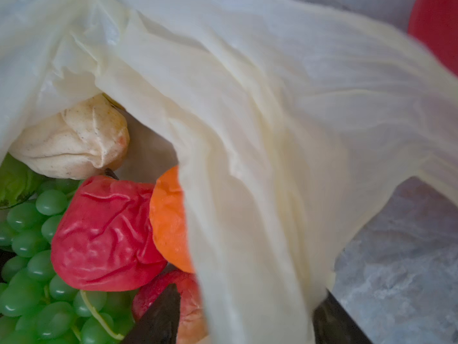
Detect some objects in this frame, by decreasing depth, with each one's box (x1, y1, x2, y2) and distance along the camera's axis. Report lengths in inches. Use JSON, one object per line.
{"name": "beige artificial fruit", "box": [9, 95, 130, 180], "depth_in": 5.6}
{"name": "orange fruit", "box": [149, 166, 194, 273], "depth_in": 4.7}

